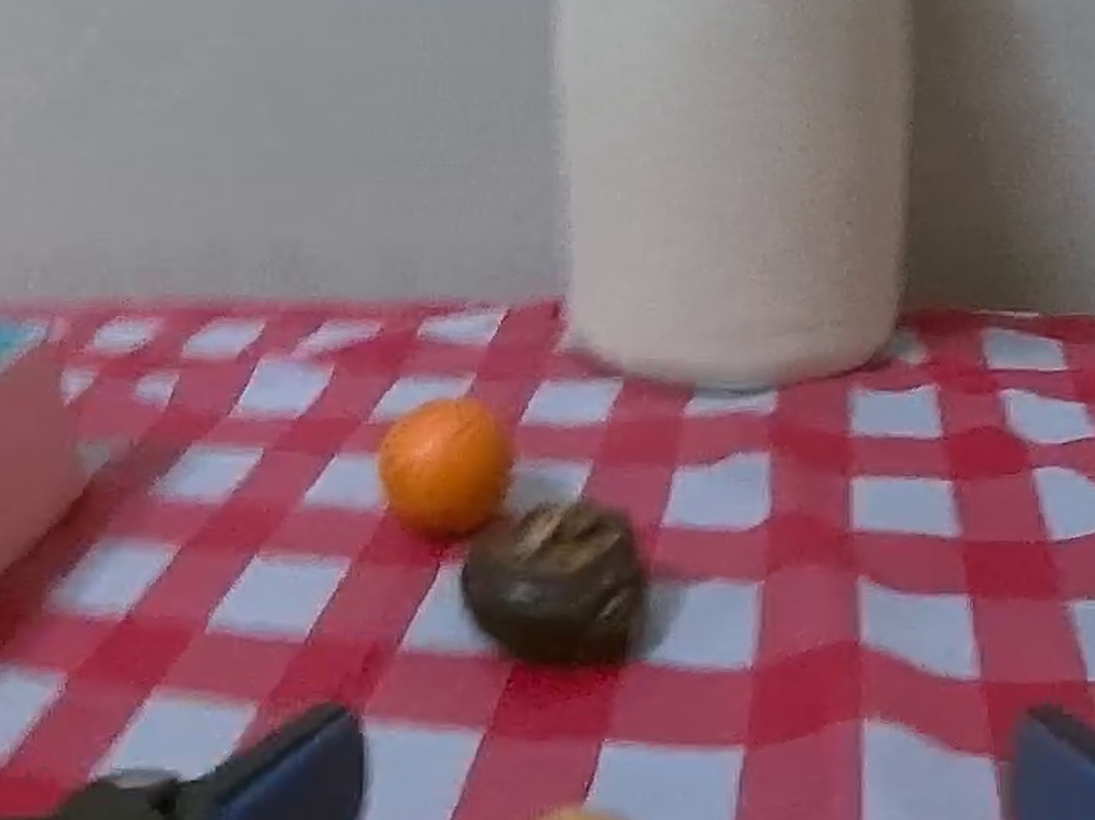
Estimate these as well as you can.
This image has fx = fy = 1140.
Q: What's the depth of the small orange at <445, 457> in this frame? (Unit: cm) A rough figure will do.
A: 30cm
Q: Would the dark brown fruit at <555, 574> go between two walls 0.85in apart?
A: No
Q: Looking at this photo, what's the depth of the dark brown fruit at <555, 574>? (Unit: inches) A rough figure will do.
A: 10in
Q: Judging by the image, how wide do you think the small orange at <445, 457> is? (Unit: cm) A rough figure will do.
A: 4cm
